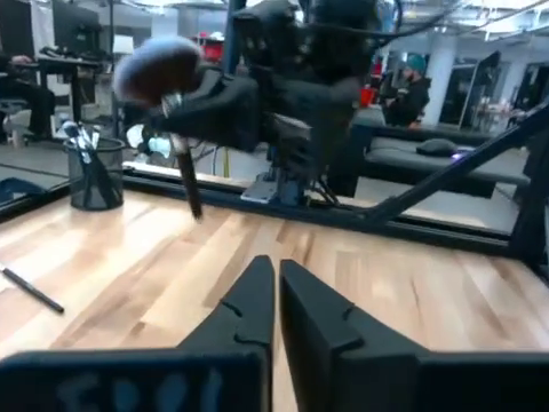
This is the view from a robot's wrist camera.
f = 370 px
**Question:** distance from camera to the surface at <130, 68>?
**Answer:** roughly 23.9 cm

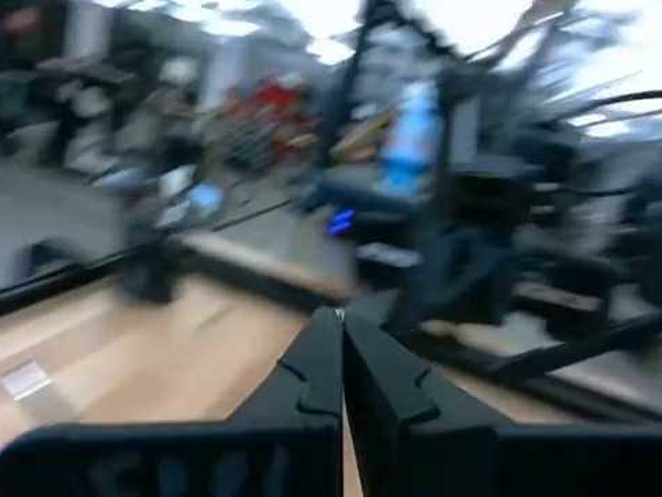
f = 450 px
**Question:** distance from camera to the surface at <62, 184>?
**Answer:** roughly 363.9 cm

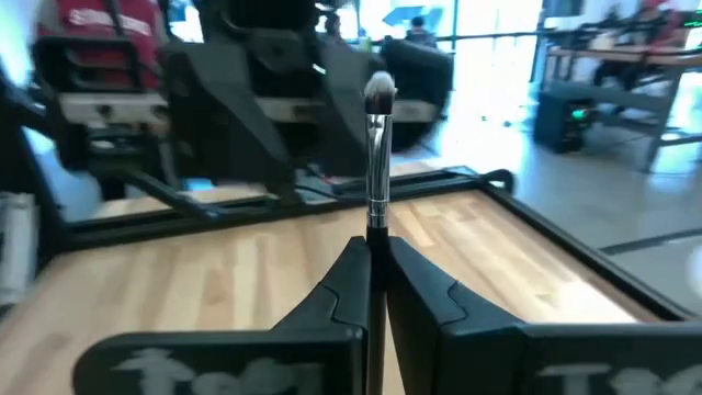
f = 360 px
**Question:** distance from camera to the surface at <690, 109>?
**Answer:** roughly 297.9 cm

